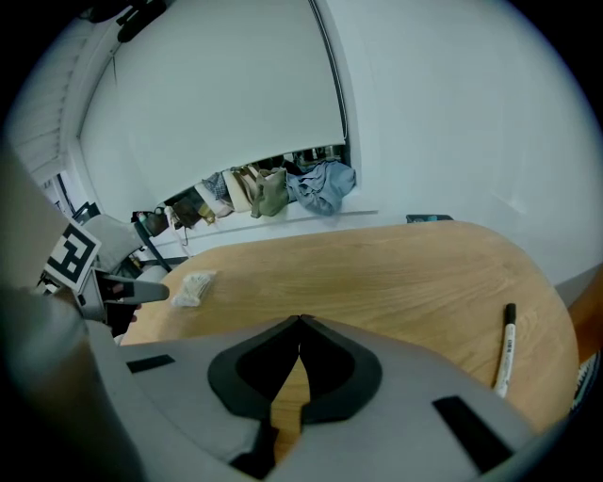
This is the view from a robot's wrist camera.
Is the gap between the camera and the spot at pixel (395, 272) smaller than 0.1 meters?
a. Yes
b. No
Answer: b
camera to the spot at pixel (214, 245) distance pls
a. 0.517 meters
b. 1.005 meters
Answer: b
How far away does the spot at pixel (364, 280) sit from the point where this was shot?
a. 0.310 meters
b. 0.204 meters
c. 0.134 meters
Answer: b
